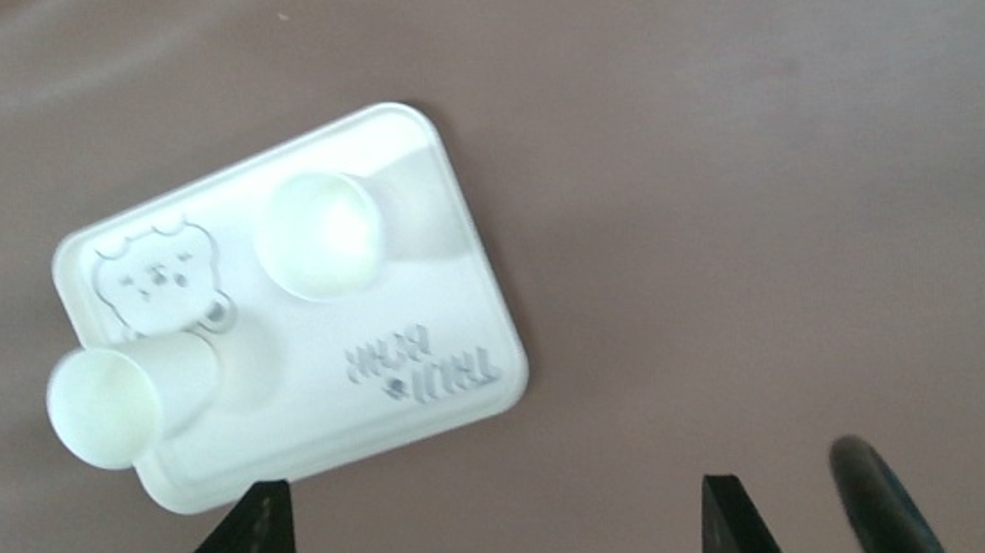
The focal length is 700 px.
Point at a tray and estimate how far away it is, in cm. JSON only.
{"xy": [449, 322], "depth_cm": 47.5}
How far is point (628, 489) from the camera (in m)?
0.475
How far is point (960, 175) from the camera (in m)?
0.424
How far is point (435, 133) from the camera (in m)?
0.456
